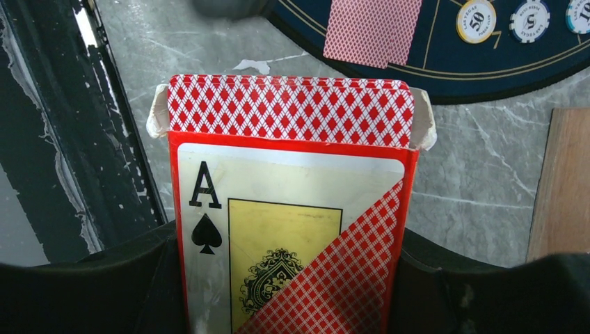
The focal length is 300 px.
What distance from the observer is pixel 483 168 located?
1.093ft

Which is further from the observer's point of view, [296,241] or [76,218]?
[76,218]

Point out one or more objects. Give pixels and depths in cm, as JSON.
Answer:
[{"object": "red card box", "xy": [289, 209], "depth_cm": 8.1}]

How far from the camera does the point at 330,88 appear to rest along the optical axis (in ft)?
0.241

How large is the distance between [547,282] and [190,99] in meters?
0.078

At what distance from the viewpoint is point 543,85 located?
313 mm

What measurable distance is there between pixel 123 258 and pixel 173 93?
0.142 feet

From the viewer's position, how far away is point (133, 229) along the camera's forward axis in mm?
308

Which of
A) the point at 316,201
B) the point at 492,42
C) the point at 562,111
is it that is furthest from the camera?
the point at 562,111

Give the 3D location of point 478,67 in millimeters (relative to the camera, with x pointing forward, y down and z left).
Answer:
(300, -98, -178)

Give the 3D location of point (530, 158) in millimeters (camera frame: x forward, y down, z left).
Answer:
(336, -7, -259)

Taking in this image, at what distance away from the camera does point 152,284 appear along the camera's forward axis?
0.247 ft

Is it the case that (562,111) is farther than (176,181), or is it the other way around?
(562,111)

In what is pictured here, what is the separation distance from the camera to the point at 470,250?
1.172 ft

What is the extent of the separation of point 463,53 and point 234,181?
0.301 metres

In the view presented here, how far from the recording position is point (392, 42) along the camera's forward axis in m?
0.284

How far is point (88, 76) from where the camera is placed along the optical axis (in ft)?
0.886

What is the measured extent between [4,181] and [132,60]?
16.7cm
